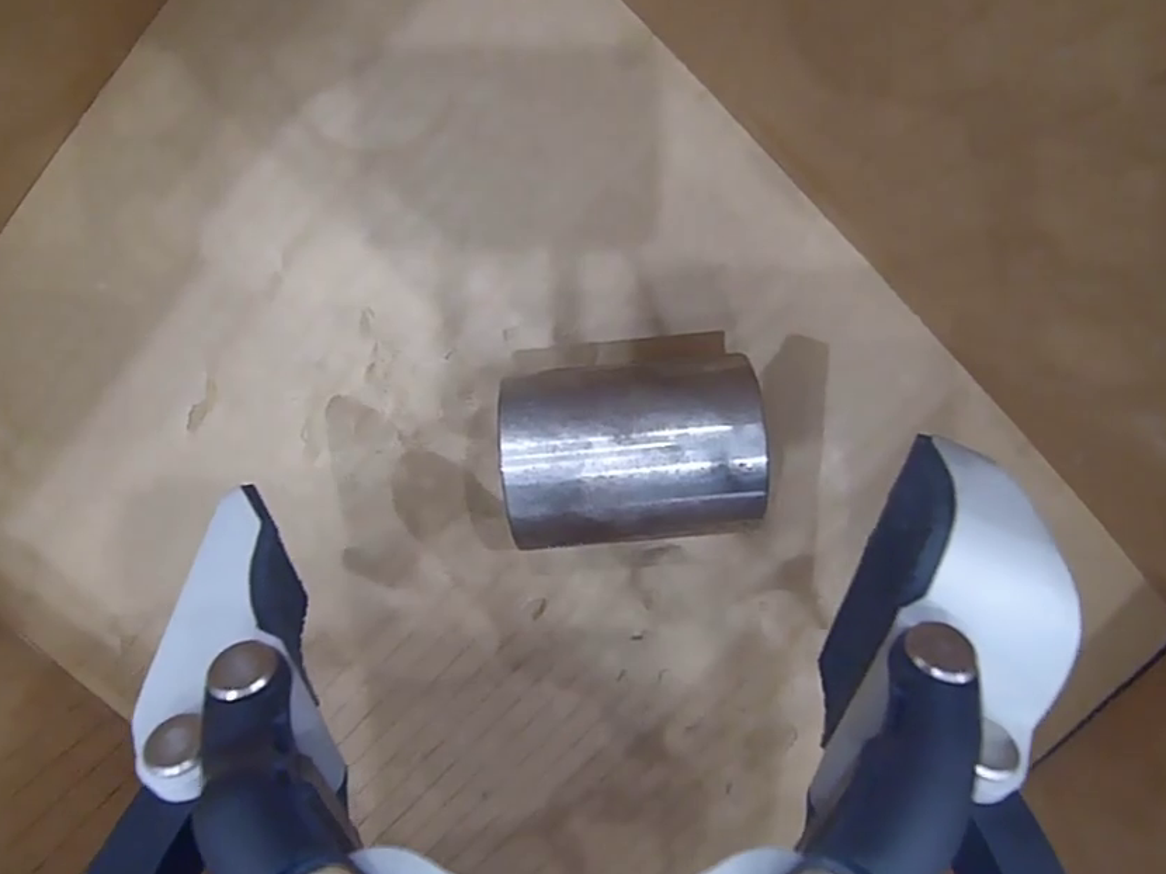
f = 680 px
[INFO] the short metal cylinder at (632, 446) tip-to-tip length: 5.1 centimetres.
[INFO] lens-to-short metal cylinder at (632, 446) distance: 13.0 centimetres.
[INFO] the short metal cylinder at (632, 446) breadth: 3.5 centimetres.
